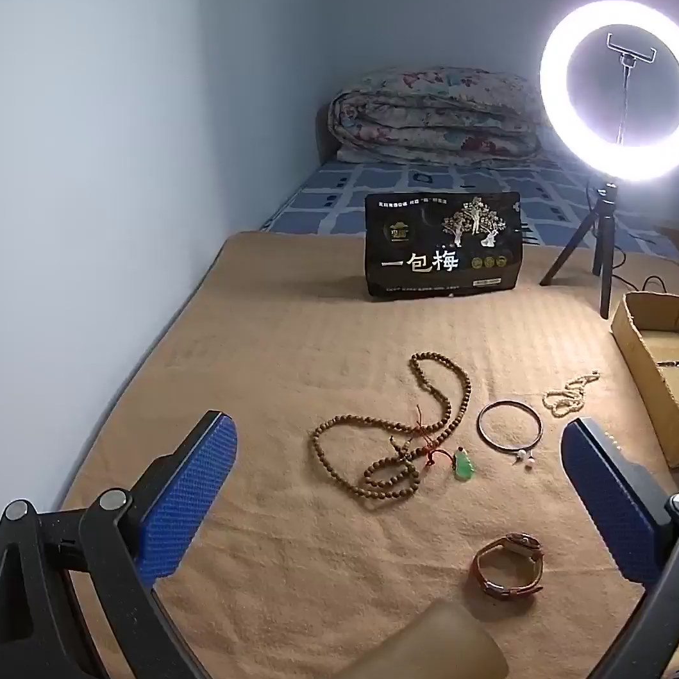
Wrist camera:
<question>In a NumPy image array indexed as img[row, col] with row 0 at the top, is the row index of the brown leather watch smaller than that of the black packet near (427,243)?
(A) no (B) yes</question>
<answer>A</answer>
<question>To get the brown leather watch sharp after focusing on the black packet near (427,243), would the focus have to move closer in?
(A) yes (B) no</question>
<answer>A</answer>
